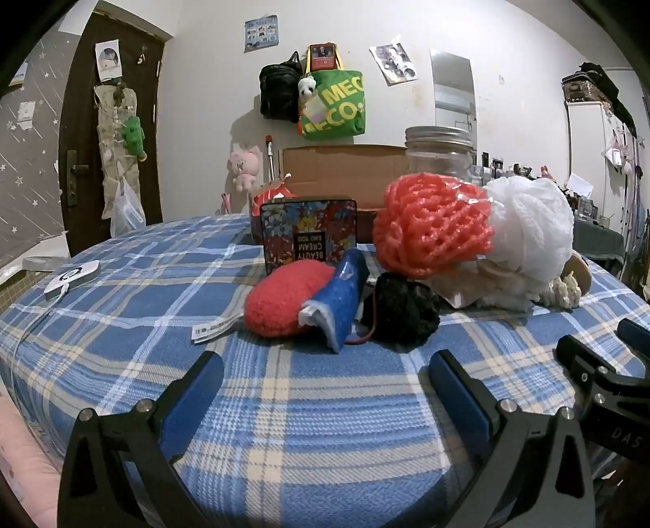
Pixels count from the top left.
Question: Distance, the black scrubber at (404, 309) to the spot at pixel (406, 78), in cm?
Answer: 154.9

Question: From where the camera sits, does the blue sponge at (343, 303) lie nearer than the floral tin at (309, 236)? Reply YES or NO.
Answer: YES

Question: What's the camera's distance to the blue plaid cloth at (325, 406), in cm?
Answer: 9.2

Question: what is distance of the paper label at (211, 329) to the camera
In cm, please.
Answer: 13.1

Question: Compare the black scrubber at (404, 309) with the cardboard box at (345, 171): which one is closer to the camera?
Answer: black scrubber

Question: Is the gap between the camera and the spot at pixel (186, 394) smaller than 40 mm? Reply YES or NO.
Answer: NO

